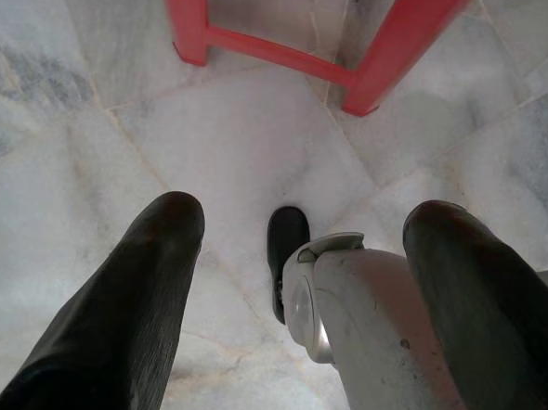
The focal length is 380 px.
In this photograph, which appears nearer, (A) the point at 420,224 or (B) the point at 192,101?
(A) the point at 420,224

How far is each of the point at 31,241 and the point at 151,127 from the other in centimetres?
26.5

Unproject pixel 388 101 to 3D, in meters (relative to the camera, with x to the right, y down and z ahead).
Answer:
(0.190, -0.172, 0.620)

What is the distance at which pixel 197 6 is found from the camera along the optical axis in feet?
1.31

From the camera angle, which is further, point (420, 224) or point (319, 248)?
point (319, 248)

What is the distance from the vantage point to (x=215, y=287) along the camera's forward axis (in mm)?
619

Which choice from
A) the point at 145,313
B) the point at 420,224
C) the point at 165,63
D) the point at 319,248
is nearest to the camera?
the point at 145,313

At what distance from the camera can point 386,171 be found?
629 mm

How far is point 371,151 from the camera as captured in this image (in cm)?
62.4

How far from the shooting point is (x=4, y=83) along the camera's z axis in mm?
579

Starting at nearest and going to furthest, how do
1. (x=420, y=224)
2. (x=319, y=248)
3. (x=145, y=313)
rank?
(x=145, y=313) < (x=420, y=224) < (x=319, y=248)

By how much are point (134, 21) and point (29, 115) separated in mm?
219

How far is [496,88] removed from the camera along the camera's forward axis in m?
0.63

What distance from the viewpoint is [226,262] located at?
61.8 centimetres

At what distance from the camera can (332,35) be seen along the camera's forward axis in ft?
1.97

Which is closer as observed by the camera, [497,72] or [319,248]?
[319,248]

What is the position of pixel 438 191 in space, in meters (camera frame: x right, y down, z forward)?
(0.281, -0.023, 0.638)

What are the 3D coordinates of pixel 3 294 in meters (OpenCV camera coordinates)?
(-0.434, 0.144, 0.602)

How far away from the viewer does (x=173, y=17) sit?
0.44 metres

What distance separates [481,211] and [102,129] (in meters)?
0.65

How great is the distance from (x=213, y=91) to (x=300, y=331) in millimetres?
400

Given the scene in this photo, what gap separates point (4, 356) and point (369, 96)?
0.70 m

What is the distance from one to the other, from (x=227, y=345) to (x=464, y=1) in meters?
0.57
